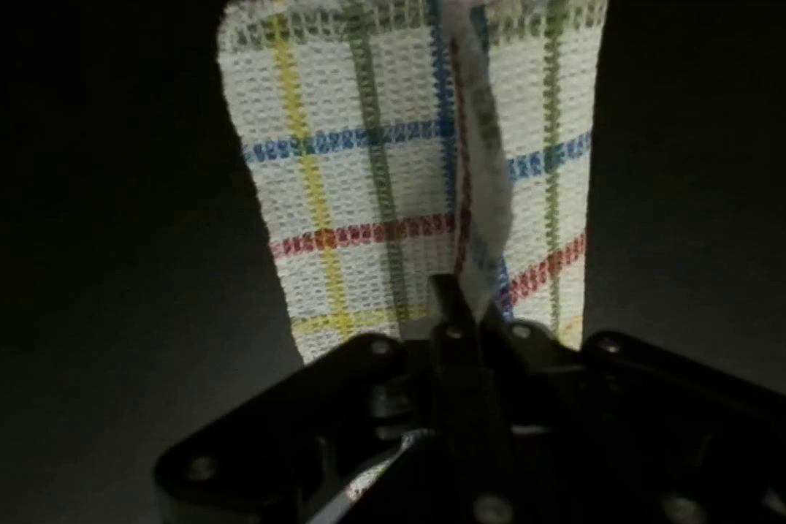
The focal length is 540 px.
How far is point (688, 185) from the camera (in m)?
0.23
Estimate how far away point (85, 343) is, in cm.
26.5
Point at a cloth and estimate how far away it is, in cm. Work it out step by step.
Location: (410, 103)
Endpoints: (254, 180), (587, 180)
Span in pixels = 587 - 254 = 333 px
Physical span ~ 13.9 cm
Distance from the camera = focal length * physical span / span in pixels = 540 * 13.9 / 333 = 22.5 cm
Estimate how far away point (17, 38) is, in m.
0.20
